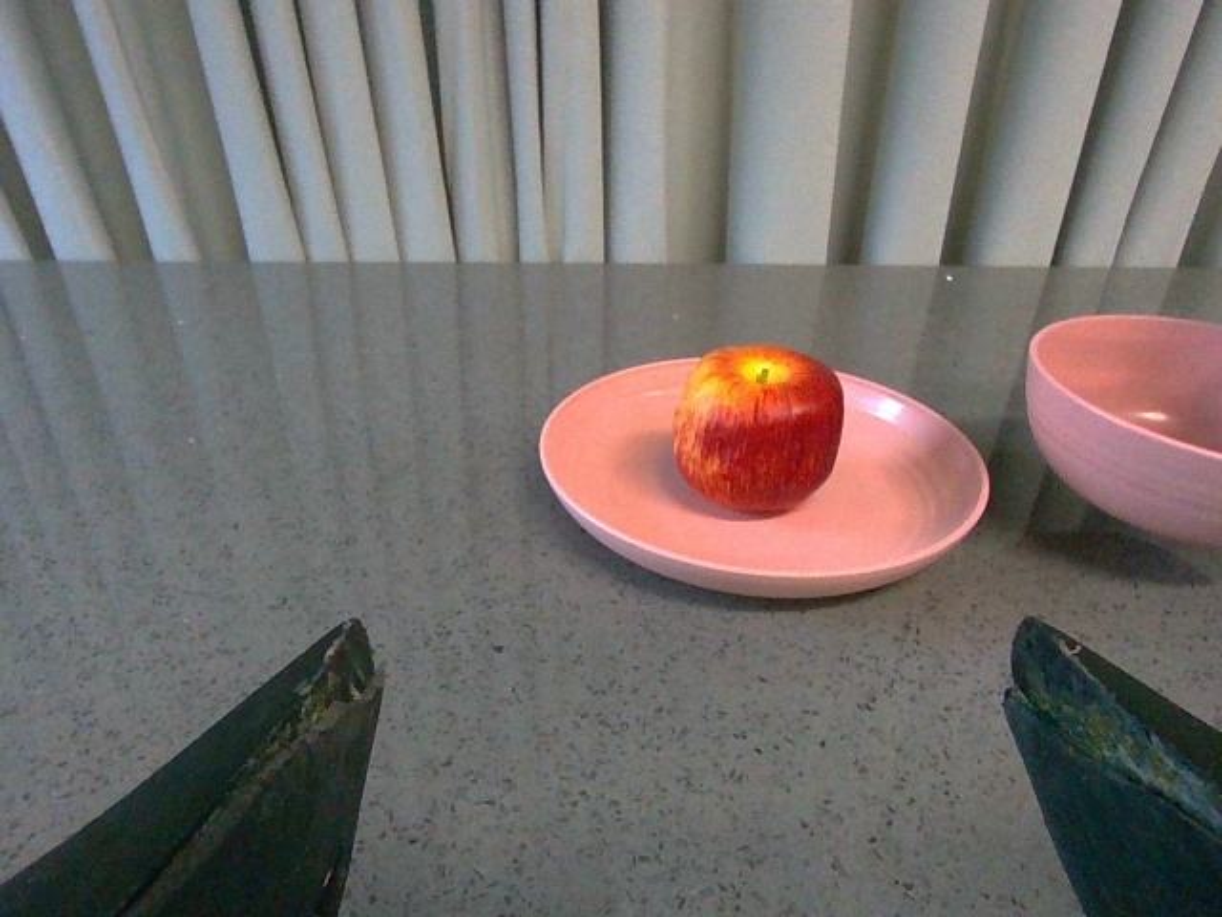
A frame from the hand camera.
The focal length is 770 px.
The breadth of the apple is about 66 millimeters.
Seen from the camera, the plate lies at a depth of 342 millimeters.
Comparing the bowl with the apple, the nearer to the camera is the apple.
